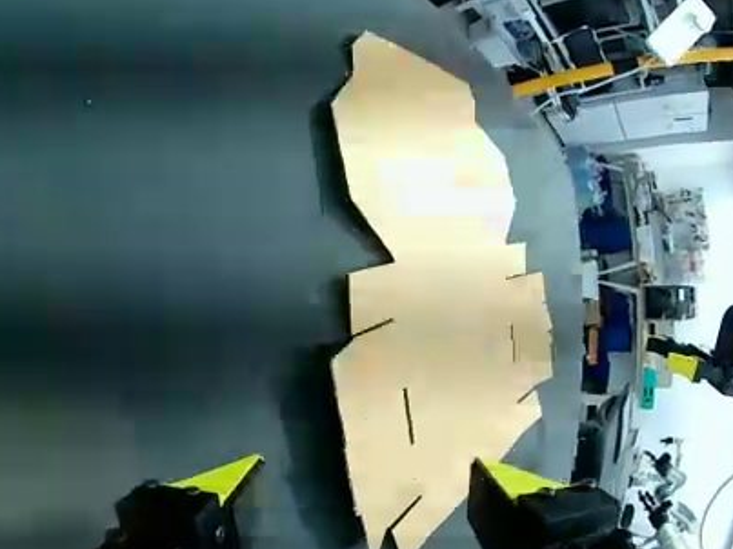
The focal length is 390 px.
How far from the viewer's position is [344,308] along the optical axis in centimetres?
22.0

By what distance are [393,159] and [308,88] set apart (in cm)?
7.9

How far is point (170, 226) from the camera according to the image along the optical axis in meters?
0.151

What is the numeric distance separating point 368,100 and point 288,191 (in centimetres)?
10.1

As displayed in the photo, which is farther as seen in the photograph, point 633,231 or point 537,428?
point 633,231

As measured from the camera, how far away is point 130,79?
13.7 centimetres

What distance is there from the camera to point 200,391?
151mm

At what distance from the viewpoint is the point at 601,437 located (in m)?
1.048

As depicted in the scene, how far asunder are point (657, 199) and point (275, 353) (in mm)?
5220

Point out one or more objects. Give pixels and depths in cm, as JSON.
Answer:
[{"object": "flat box", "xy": [431, 299], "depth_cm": 28.0}]

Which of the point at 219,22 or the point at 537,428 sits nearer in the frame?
the point at 219,22

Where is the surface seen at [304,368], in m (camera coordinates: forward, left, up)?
(0.194, 0.032, -0.048)

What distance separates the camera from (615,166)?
3736 millimetres

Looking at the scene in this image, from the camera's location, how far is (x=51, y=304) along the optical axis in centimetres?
10.9

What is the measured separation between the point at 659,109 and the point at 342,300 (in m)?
4.339

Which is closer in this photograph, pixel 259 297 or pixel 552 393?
pixel 259 297

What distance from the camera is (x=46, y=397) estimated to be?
0.101 meters

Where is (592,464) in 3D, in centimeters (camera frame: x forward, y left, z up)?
(104.6, -79.1, -63.6)
